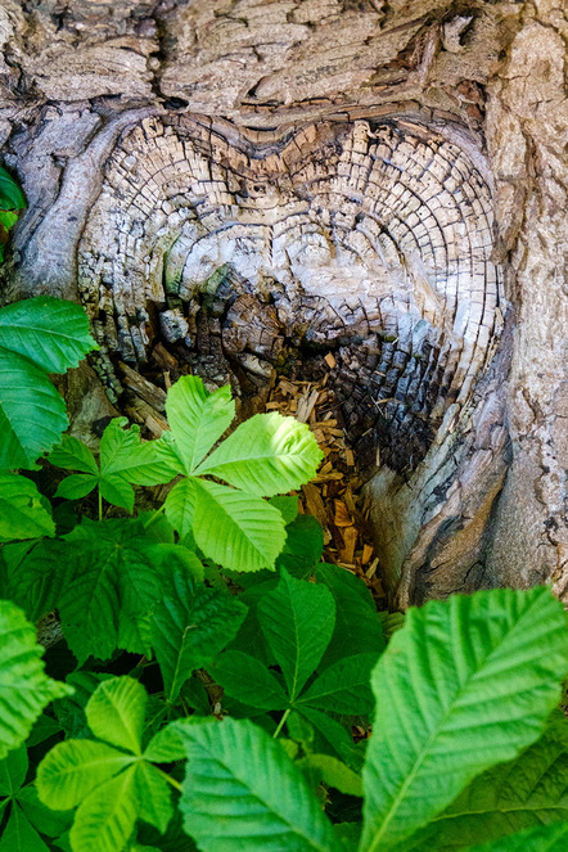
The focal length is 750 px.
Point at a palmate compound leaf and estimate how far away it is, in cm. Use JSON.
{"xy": [113, 586], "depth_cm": 43.3}
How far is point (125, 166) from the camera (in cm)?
58.1
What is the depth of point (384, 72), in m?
0.536
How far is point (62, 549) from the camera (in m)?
0.441
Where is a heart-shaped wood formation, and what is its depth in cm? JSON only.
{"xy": [302, 264], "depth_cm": 63.3}
